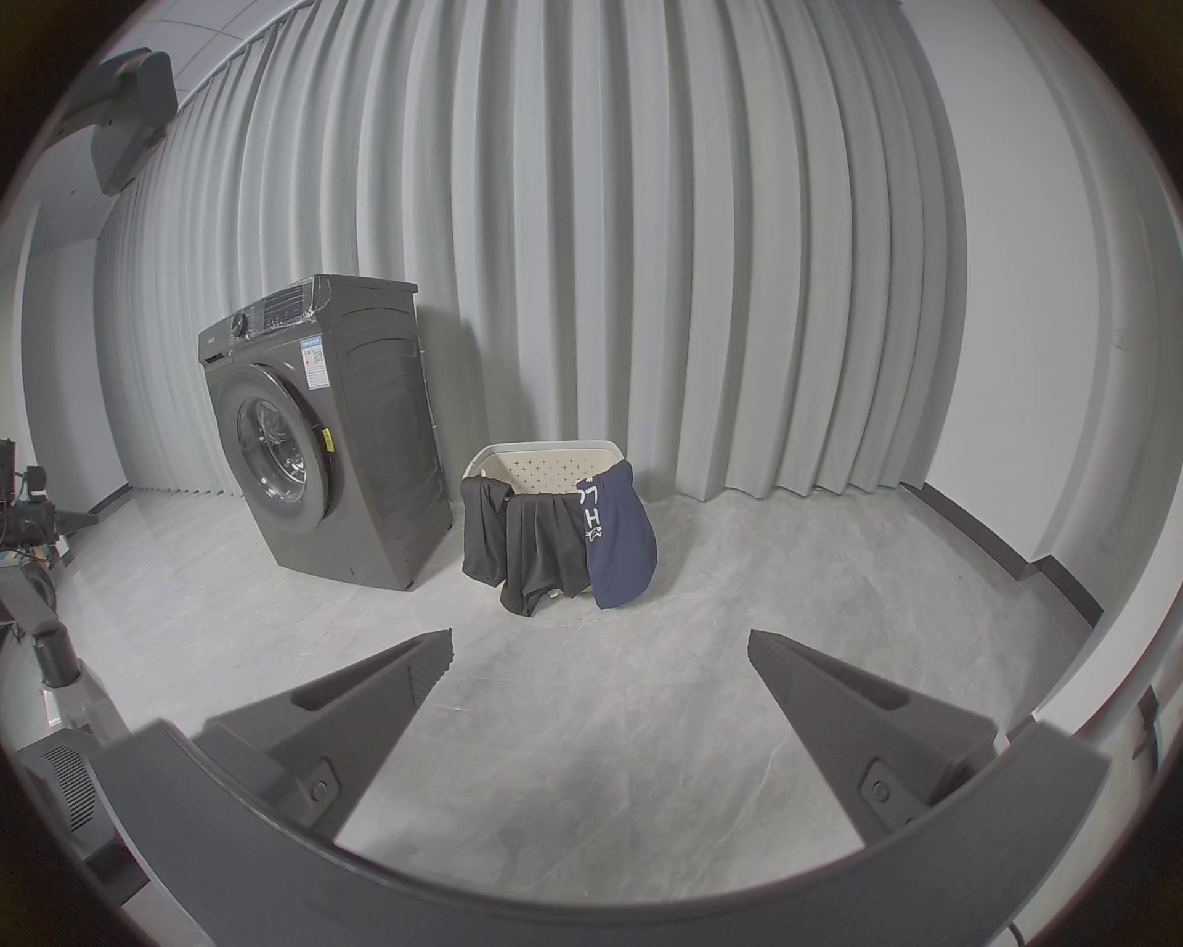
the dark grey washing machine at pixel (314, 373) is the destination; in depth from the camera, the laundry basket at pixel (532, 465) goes closer
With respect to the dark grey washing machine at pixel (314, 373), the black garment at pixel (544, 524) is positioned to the right in the frame.
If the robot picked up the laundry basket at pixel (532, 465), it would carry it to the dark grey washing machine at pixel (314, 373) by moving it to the left in the frame.
